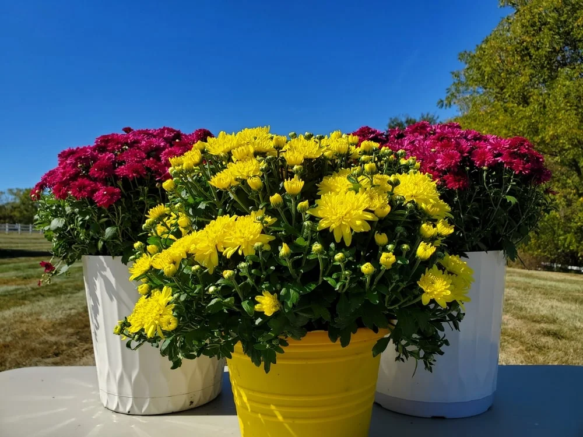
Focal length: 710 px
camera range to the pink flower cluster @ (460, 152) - 0.94m
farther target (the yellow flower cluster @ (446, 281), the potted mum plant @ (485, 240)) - the potted mum plant
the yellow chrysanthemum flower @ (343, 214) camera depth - 0.70m
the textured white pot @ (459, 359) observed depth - 0.96m
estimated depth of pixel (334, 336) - 0.73m
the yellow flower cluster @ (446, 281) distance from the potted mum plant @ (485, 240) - 0.27m
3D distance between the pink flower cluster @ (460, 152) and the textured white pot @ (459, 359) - 0.28m
